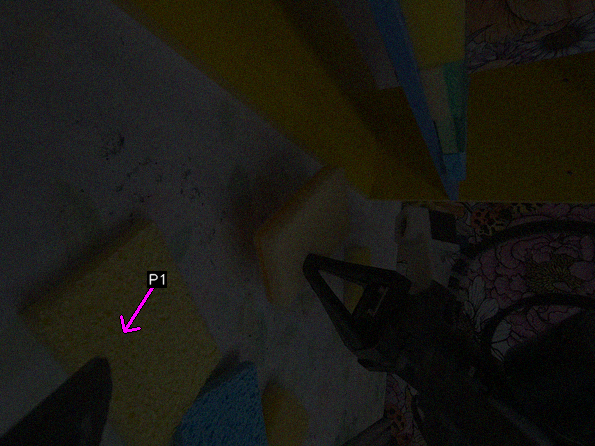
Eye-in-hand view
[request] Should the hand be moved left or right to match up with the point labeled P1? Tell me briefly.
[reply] Left, as far as I can tell.
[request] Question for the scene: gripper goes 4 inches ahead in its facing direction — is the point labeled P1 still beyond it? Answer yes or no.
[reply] No.
